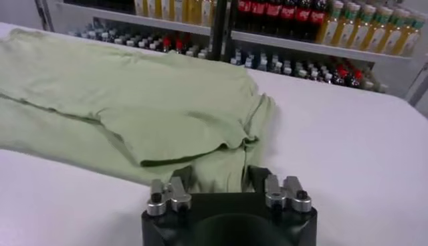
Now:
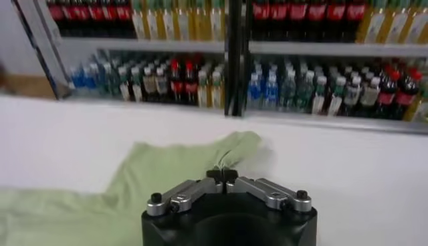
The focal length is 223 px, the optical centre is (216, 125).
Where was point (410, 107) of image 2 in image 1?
hidden
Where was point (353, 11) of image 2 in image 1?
[315, 16]
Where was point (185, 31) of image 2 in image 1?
[179, 12]
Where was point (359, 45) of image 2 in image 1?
[317, 45]
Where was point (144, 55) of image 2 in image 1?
[139, 32]
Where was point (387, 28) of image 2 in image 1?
[339, 33]
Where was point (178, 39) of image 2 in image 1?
[172, 20]
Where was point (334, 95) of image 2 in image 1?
hidden
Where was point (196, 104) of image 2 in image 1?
hidden
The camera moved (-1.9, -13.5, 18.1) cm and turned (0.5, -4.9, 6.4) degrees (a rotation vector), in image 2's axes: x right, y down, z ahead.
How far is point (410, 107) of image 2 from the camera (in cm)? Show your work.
In image 1: hidden, so can't triangulate
Estimated depth ≈ 96.1 cm
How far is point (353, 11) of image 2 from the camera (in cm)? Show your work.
In image 1: (315, 16)
Lens distortion: small
Without the rotation = (315, 16) rotated by (-0.5, 4.9, -6.4) degrees = (325, 2)
Disparity in x = 325 − 353 = -28 px
Pixels from centre = 325 − 216 = 109 px
Depth = (focal length × move right − pixels from centre × move ahead) / disparity = (223 × (-1.9) − 109 × 18.1) / (-28) = (-423.7 − 1972.9) / (-28) = -2396.6 / (-28) = 85.6 cm
